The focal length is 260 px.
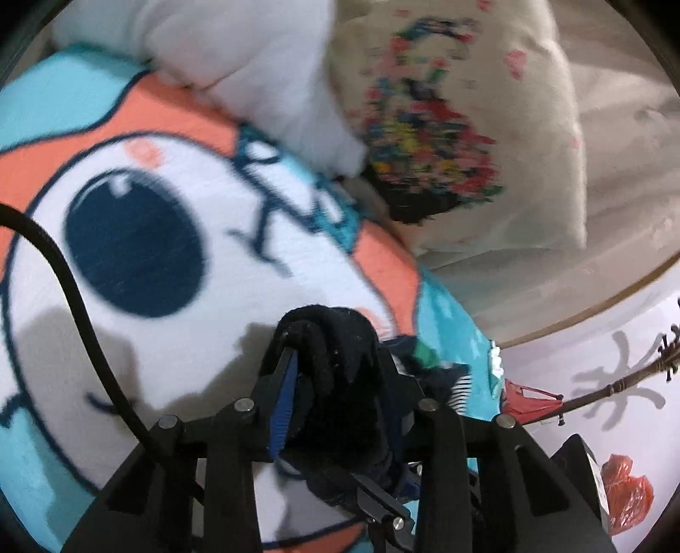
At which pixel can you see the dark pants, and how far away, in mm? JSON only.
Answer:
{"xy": [340, 361], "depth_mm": 118}

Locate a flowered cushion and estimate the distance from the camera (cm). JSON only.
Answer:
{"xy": [463, 127], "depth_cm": 16.9}

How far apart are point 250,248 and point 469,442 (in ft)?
0.56

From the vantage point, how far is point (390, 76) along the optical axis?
0.532 ft

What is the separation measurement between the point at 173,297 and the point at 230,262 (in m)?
0.05

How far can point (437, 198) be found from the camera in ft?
0.79

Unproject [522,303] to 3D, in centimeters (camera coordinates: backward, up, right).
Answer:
(-48.3, -3.9, 41.7)

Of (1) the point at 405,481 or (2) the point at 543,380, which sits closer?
(1) the point at 405,481

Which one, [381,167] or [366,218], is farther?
[366,218]

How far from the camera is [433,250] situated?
0.38 meters

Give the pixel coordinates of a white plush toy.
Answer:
(238, 55)

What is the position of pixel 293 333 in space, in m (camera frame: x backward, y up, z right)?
(-0.125, -0.023, -0.022)

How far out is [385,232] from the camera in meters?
0.33

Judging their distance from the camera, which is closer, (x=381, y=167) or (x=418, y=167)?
(x=418, y=167)

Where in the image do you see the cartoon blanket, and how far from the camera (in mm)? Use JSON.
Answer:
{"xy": [170, 306], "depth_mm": 120}

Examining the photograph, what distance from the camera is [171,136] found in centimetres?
14.8

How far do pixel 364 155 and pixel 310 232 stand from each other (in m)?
0.10

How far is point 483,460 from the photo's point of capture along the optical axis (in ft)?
0.20

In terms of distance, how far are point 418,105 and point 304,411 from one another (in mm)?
231

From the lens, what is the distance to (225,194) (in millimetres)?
173

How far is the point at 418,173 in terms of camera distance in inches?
8.84
